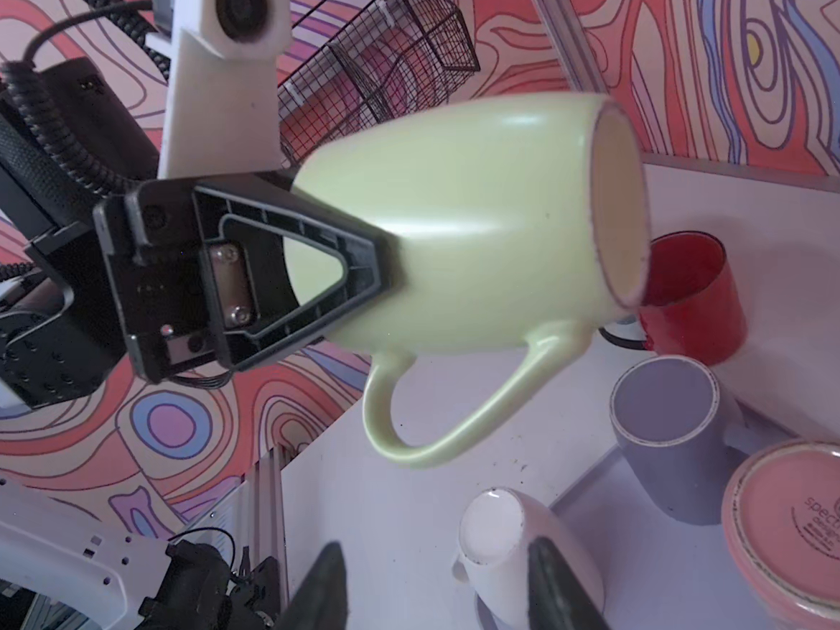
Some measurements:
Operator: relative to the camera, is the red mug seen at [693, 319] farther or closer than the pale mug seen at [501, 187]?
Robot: farther
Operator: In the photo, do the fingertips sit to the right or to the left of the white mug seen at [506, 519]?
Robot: left
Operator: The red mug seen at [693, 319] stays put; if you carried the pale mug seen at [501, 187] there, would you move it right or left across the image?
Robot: right
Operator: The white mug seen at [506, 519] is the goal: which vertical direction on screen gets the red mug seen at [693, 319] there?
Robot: down
